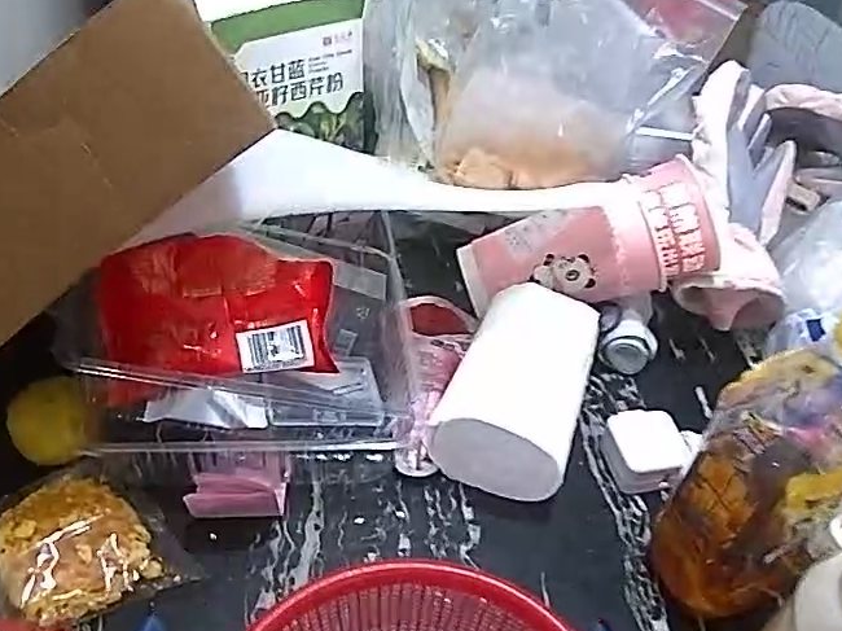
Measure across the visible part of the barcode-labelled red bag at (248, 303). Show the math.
Real size ≈ 13.3 cm
Edge pixels: (98, 309), (331, 301)
Size in pixels = sqrt((331 - 98)^2 + (309 - 301)^2) = 233 px
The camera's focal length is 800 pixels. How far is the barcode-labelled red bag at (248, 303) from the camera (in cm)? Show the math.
Distance = focal length * real size / size in pixels = 800 * 13.3 / 233 = 45.7 cm
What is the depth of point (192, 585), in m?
0.421
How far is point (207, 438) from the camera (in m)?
0.448
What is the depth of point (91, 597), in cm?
38.9
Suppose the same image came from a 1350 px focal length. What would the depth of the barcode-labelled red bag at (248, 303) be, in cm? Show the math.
Distance = focal length * real size / size in pixels = 1350 * 13.3 / 233 = 77.1 cm
